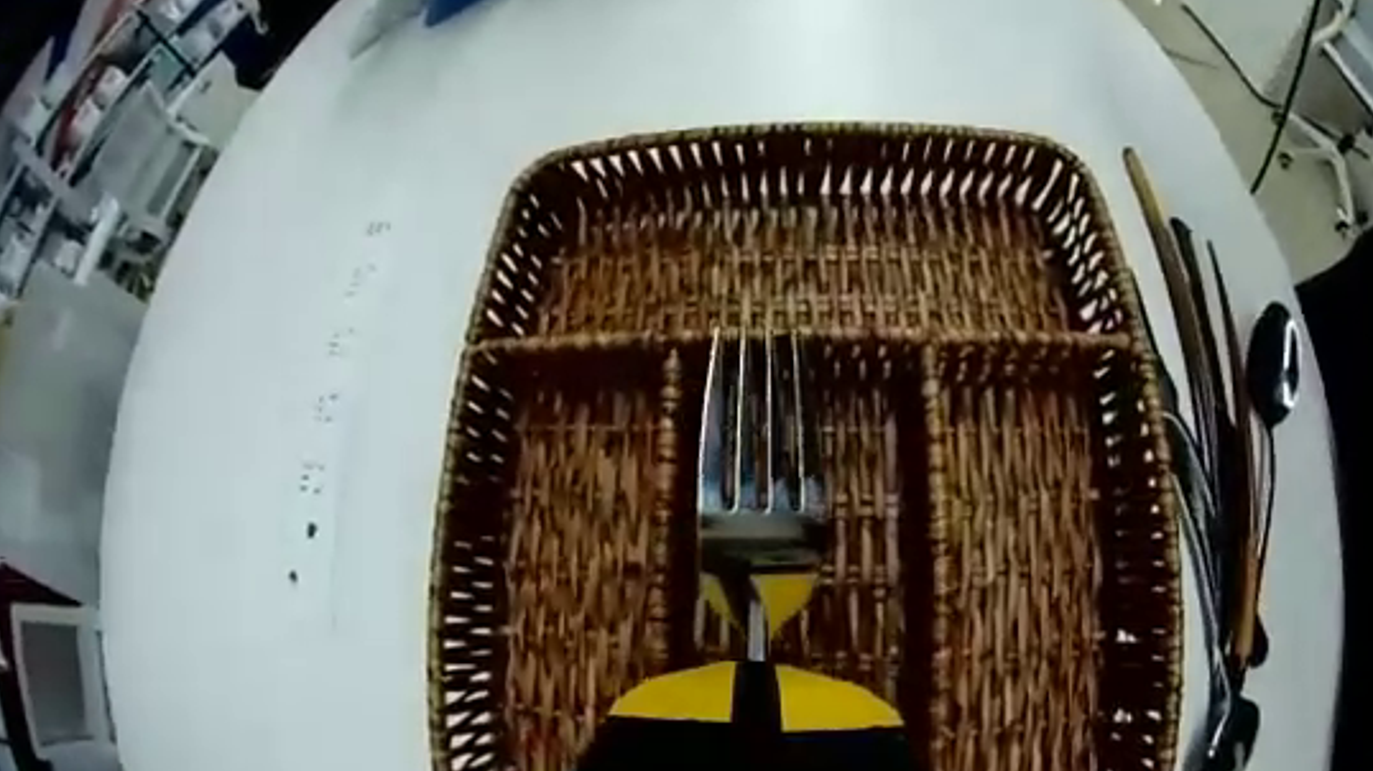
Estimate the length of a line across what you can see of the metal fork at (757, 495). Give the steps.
Actual span: about 2.8 cm
Endpoints: (697, 495), (823, 495)
Span in pixels = 823 - 697 = 126 px
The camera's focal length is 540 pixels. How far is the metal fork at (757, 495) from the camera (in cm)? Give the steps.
Distance from the camera = focal length * actual span / span in pixels = 540 * 2.8 / 126 = 12.0 cm
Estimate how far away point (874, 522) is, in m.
0.190
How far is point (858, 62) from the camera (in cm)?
28.3
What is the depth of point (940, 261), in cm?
22.4
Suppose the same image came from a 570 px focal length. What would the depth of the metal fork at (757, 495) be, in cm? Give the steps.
Distance from the camera = focal length * actual span / span in pixels = 570 * 2.8 / 126 = 12.7 cm
